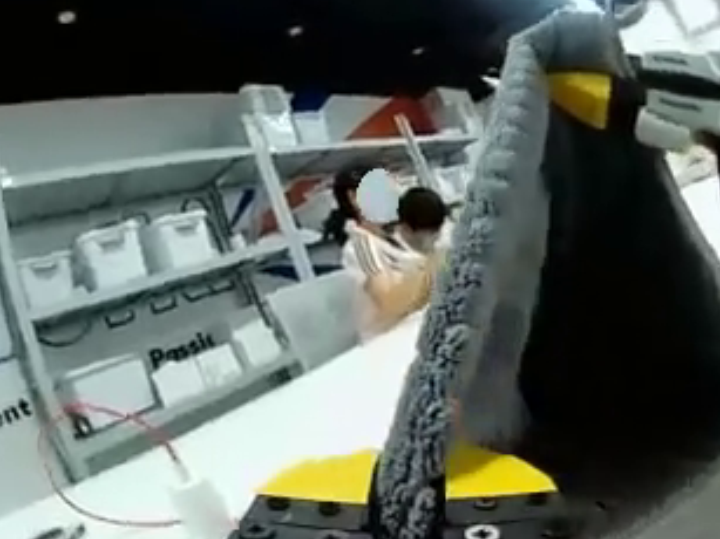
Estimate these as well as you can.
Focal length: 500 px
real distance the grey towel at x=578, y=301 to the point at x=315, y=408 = 1.8 ft
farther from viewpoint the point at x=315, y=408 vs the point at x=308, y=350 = The point at x=308, y=350
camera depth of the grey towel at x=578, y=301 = 0.9 ft
